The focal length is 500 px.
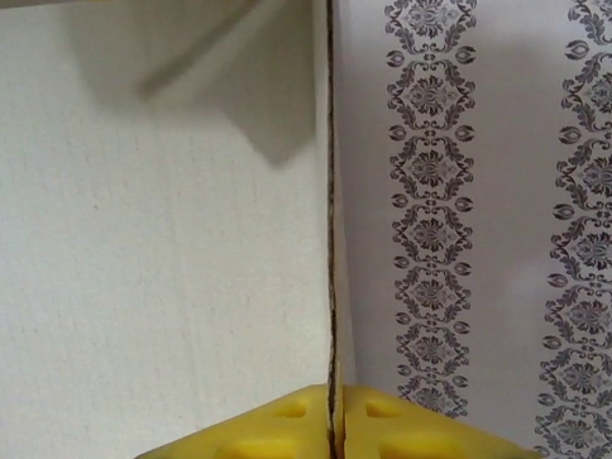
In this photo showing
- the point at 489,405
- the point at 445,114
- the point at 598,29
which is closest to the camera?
the point at 598,29

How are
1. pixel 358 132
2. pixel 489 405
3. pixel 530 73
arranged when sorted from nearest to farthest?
pixel 530 73 → pixel 358 132 → pixel 489 405

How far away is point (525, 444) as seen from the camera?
1.508ft

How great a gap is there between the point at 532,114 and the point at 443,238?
0.413 ft

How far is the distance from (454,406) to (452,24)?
35.1cm

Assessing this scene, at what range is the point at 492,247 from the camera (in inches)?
16.11

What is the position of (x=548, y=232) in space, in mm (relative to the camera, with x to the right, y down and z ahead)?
(192, 2, 383)

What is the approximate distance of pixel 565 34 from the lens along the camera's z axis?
1.085ft

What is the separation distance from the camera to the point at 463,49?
36.6 cm

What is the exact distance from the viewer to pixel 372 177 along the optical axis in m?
0.435

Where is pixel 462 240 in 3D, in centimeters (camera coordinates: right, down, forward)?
(13.4, 1.0, 42.0)

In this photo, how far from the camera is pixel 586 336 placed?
0.398 metres

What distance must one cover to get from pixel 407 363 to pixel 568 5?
0.339 m

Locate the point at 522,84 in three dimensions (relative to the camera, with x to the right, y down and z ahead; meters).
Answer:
(0.160, -0.107, 0.355)

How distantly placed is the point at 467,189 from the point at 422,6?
0.479ft

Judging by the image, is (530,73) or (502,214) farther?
(502,214)

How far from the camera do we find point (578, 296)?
1.278 ft

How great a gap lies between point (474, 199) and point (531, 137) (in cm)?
6.6

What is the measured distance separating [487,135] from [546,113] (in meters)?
0.046

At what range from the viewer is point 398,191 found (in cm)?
43.0

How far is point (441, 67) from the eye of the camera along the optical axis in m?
0.378

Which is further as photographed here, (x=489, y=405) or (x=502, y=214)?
(x=489, y=405)

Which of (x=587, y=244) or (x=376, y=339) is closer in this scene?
(x=587, y=244)
